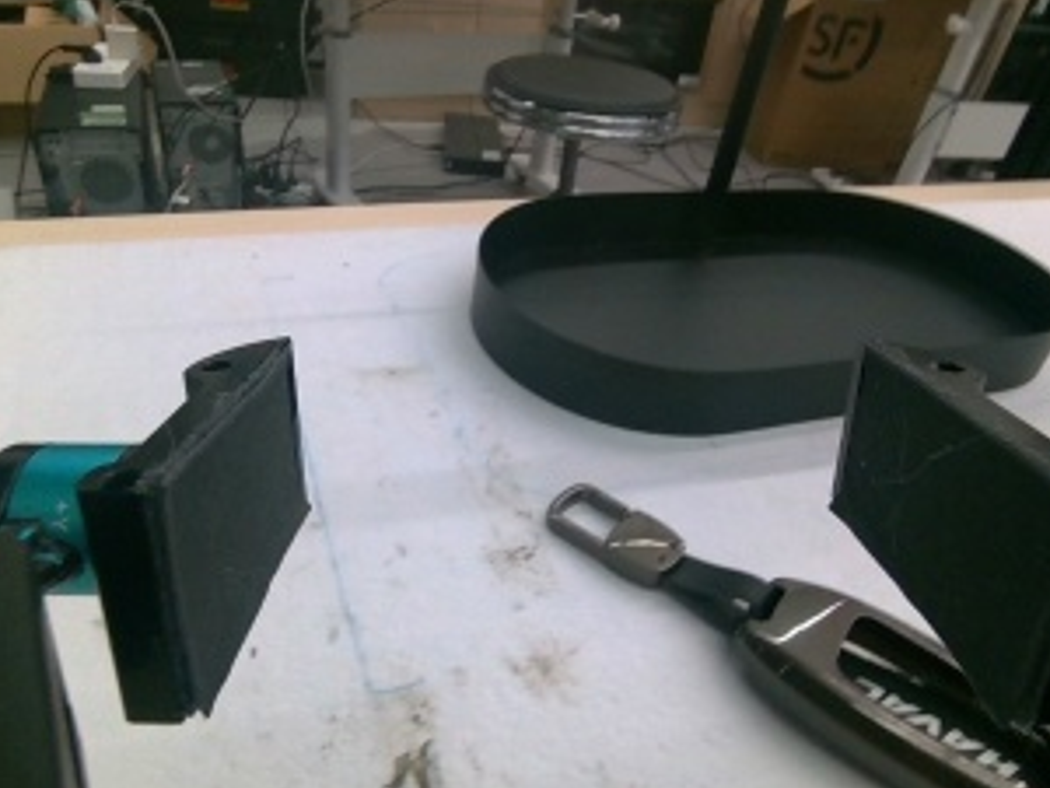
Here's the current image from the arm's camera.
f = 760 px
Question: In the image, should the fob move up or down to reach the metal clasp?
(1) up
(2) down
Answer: 1

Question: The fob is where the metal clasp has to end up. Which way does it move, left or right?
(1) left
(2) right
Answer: 2

